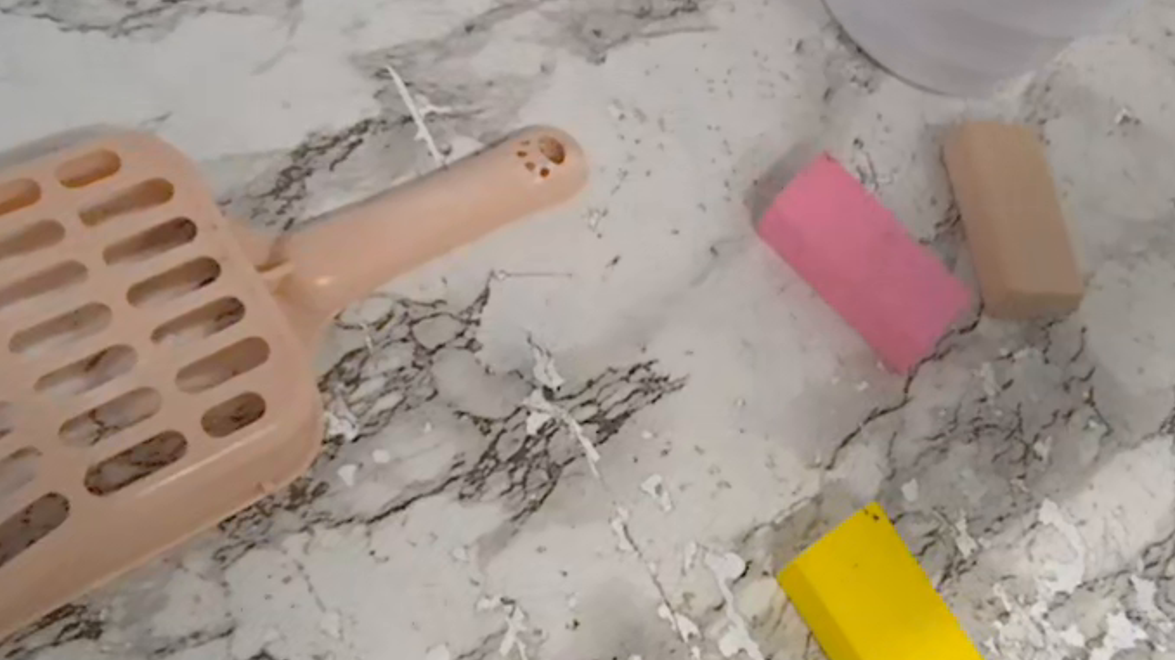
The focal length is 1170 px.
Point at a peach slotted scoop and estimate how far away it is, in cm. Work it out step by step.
Pixel: (38, 366)
Edges: (105, 132), (291, 480)
Span in the image = √((291 - 105)² + (480 - 132)²) = 395 px
True span ≈ 8.6 cm
Distance = focal length × true span / span in the image = 1170 × 8.6 / 395 = 25.5 cm
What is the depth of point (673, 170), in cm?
34.7
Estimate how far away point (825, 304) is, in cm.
34.2
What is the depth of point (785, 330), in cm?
33.8
